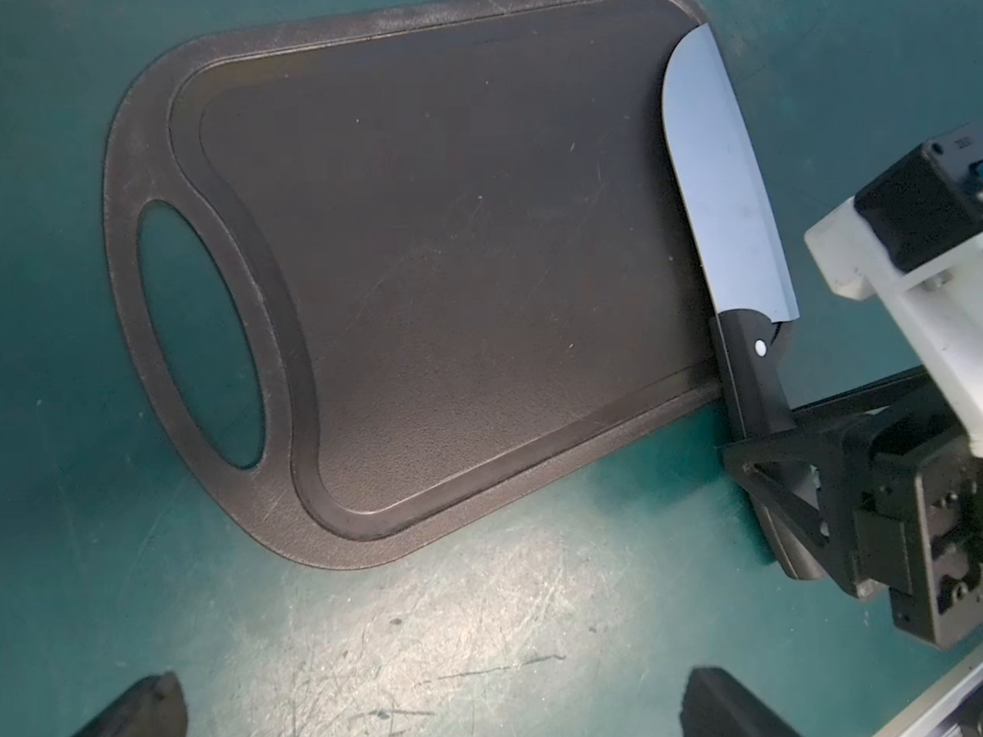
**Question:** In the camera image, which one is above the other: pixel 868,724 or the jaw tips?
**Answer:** the jaw tips

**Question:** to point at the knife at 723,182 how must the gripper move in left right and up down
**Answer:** right by 14.3 centimetres, then up by 5.0 centimetres

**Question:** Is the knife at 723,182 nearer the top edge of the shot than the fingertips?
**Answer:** yes

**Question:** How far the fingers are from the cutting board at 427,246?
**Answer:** ~15.9 centimetres

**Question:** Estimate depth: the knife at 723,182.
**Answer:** ~25.9 centimetres

